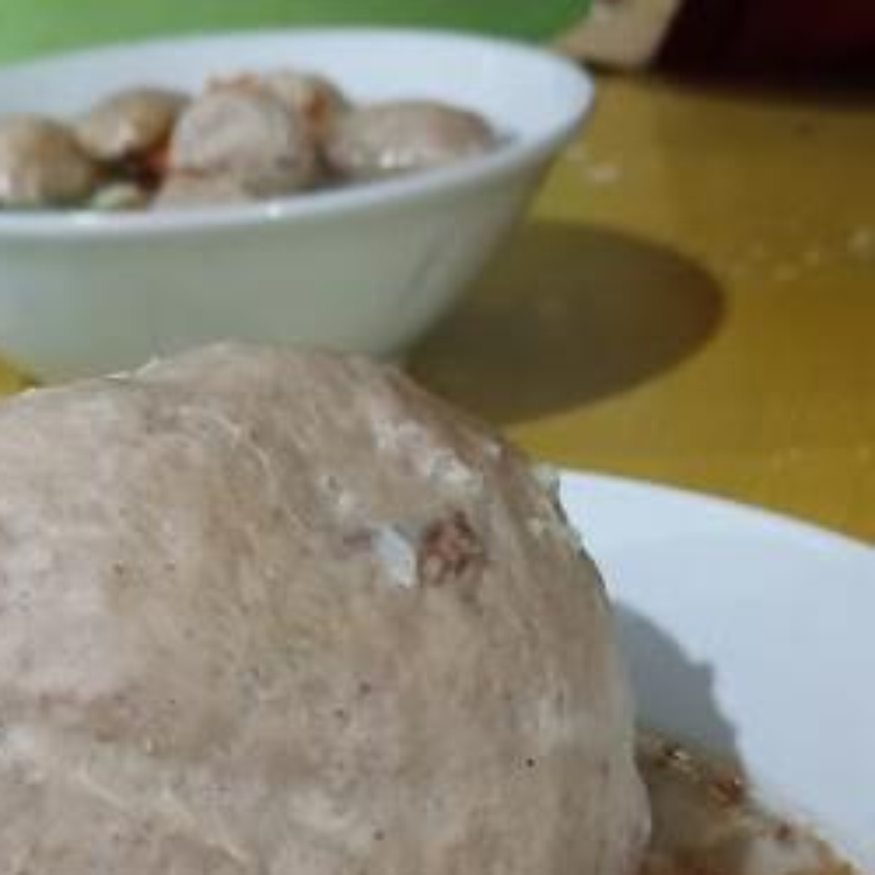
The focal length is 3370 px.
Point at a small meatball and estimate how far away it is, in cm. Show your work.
Location: (404, 138)
Edges: (327, 145), (491, 127)
Apparent size = sqrt((491 - 327)^2 + (145 - 127)^2) = 165 px
True size: about 3.6 cm
Distance = focal length * true size / apparent size = 3370 * 3.6 / 165 = 73.5 cm
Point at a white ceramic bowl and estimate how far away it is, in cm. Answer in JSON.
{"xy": [229, 246], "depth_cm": 67.5}
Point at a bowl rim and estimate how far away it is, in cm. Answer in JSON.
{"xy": [225, 211], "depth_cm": 67.2}
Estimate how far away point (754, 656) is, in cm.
53.6
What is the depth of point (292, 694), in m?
0.471
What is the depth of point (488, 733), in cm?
48.0
